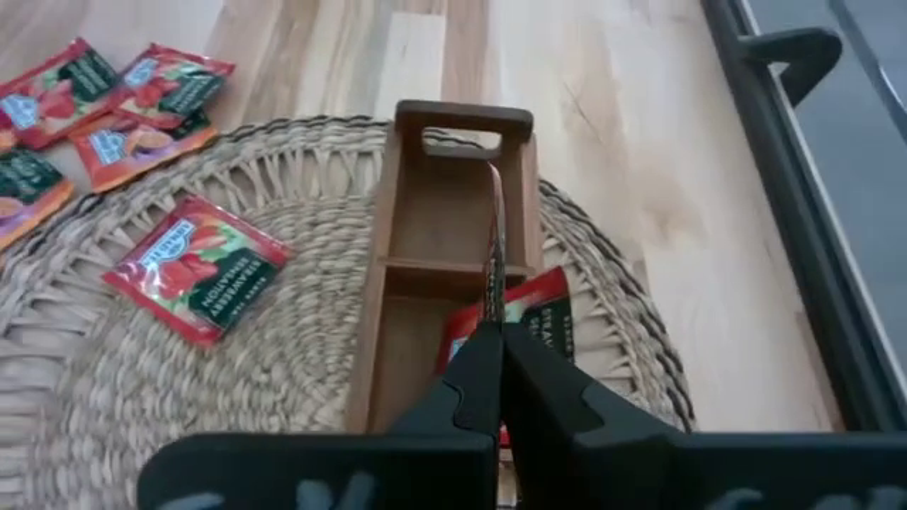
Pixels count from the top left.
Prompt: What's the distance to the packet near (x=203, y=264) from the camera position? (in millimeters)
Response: 246 mm.

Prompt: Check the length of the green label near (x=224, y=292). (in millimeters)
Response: 42 mm.

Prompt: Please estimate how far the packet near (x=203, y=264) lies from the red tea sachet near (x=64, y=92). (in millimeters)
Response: 168 mm.

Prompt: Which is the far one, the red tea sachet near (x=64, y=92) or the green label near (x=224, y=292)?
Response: The red tea sachet.

